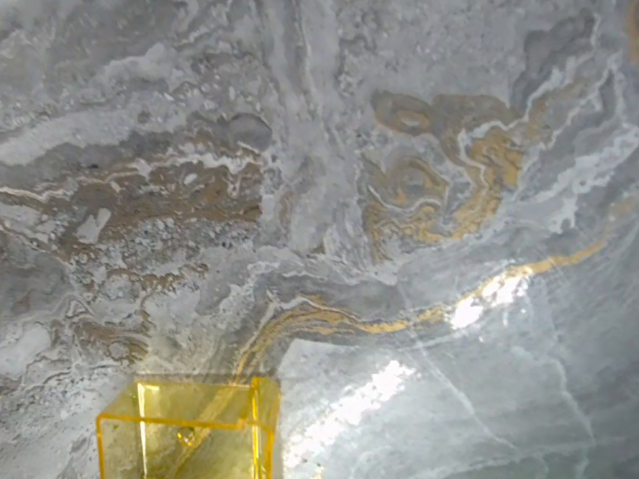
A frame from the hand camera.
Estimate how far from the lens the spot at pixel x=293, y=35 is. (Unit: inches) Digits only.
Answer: 6.6
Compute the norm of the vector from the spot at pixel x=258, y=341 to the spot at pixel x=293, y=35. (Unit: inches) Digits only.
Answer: 3.9
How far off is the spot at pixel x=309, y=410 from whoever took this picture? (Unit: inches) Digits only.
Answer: 7.1
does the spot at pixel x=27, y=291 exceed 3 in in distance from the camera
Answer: Yes
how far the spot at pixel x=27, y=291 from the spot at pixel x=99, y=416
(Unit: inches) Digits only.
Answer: 2.2
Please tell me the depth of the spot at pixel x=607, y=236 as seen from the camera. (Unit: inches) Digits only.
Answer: 7.0
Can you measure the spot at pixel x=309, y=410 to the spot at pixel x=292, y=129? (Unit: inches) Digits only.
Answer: 3.7
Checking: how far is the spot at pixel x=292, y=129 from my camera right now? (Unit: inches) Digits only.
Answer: 6.7
